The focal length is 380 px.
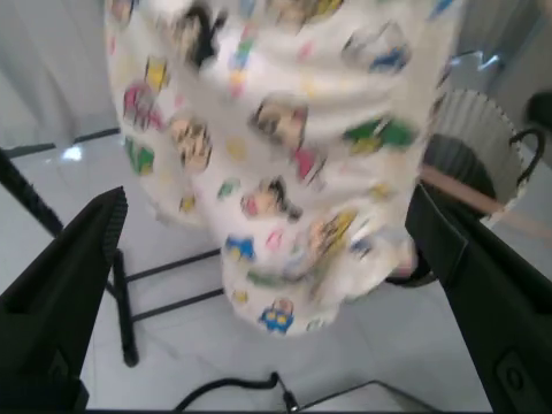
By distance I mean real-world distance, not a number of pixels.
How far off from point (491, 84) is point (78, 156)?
1798 millimetres

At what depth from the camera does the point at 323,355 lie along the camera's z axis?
1.095m

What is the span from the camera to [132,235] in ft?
4.276

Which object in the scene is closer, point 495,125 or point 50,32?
point 495,125

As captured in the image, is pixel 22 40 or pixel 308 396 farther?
pixel 22 40

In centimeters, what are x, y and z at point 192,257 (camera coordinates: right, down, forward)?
(-28.5, 17.1, 125.5)

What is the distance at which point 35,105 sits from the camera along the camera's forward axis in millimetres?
1347

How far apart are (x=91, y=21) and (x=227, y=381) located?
1235 mm

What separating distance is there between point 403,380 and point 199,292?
25.32 inches

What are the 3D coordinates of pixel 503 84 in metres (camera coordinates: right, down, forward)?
(0.926, -0.503, 1.624)

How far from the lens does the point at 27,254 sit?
1.245 meters

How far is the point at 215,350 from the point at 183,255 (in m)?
0.340

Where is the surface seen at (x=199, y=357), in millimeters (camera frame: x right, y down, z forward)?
(-225, 441, 1074)

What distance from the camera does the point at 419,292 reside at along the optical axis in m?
1.219

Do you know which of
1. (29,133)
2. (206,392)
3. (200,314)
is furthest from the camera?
(29,133)

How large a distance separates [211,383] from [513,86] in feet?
5.214

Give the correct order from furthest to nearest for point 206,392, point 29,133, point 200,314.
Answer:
point 29,133
point 200,314
point 206,392

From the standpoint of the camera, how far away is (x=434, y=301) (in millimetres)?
1203

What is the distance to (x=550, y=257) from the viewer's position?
129.6 centimetres

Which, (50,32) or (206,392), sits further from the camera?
(50,32)

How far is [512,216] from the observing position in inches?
54.22

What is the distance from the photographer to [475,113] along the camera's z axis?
3.609ft

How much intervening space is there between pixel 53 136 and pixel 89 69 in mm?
336
